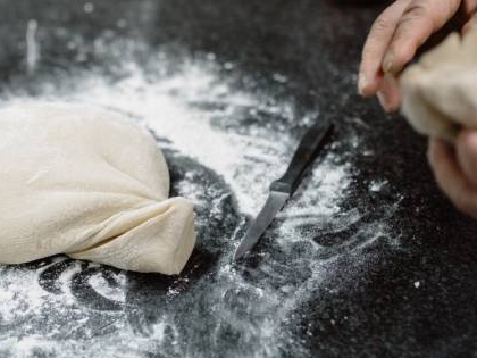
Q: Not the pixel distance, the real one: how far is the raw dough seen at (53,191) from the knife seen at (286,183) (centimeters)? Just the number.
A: 21.5
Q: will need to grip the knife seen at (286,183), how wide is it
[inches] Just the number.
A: 0.8
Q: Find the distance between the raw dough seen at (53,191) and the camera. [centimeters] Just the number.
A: 99.7
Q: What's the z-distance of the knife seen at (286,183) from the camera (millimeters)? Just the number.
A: 1044
